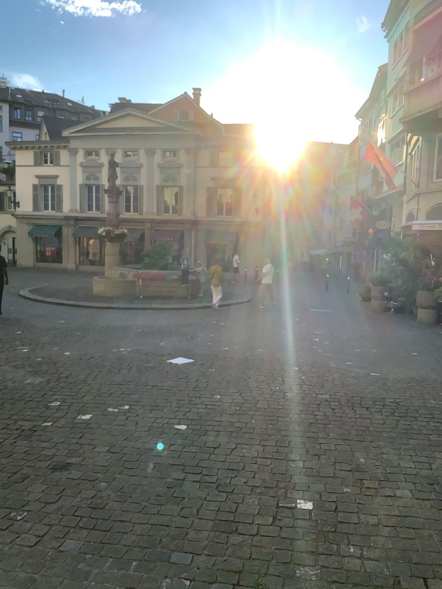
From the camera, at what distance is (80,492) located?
2.83m

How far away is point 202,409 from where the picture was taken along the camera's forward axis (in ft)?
14.3

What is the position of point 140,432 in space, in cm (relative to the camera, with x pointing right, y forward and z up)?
(-61, 377, -110)

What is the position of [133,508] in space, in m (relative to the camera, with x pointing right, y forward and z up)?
(-0.47, 2.65, -1.19)

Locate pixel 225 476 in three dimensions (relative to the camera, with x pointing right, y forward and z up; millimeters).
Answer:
(34, 3043, -1161)

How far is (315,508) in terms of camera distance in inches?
105

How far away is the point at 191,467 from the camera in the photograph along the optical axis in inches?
125

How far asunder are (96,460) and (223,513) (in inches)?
41.8

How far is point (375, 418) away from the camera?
163 inches

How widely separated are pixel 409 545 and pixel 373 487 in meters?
0.57

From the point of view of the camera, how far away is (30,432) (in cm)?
377

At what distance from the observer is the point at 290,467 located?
3.19 meters

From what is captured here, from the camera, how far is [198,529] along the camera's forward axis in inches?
97.0

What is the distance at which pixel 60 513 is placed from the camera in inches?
103
